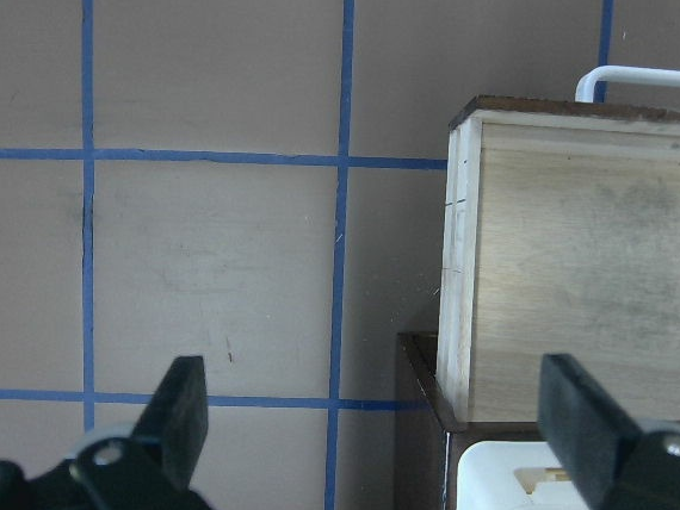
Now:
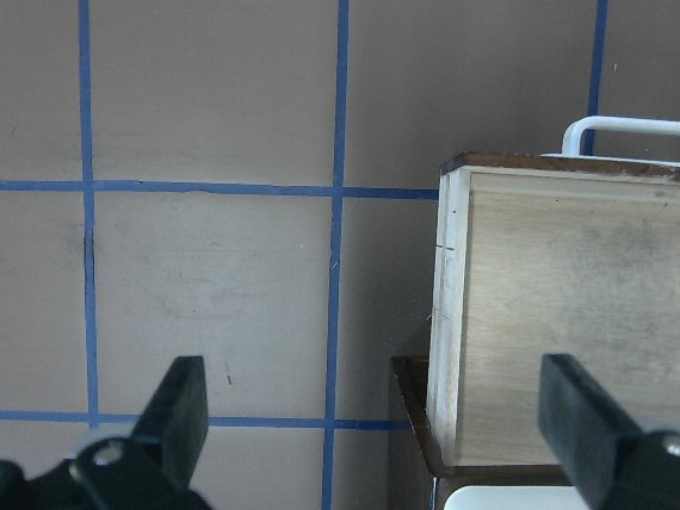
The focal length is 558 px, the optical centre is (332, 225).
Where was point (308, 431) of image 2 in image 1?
[311, 412]
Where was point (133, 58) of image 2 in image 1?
[136, 25]
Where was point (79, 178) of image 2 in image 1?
[79, 146]
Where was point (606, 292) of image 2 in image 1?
[622, 252]
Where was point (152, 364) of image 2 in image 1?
[150, 339]
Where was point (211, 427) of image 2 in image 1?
[211, 408]
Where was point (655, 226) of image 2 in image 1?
[671, 185]
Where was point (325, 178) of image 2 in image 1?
[330, 147]
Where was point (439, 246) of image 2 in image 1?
[449, 203]
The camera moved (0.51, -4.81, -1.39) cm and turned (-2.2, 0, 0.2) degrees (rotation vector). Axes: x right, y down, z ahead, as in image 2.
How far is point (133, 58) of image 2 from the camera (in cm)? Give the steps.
In image 1: (136, 25)
Lens distortion: small
Without the rotation = (136, 25) rotated by (2.2, 0, -0.2) degrees = (132, 1)
Disparity in y = 1 - 58 = -57 px
Pixels from centre = 1 - 225 = -224 px
Depth = (focal length × move down - pixels from centre × move ahead) / disparity = (558 × (-4.81) - (-224) × (-1.39)) / (-57) = (-2683.98 - 311.36) / (-57) = -2995.34 / (-57) = 52.5 cm
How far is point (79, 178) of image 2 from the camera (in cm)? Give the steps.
In image 1: (79, 146)
Lens distortion: small
Without the rotation = (79, 146) rotated by (2.2, 0, -0.2) degrees = (77, 125)
Disparity in y = 125 - 178 = -53 px
Pixels from centre = 125 - 225 = -100 px
Depth = (focal length × move down - pixels from centre × move ahead) / disparity = (558 × (-4.81) - (-100) × (-1.39)) / (-53) = (-2683.98 - 139) / (-53) = -2822.98 / (-53) = 53.3 cm
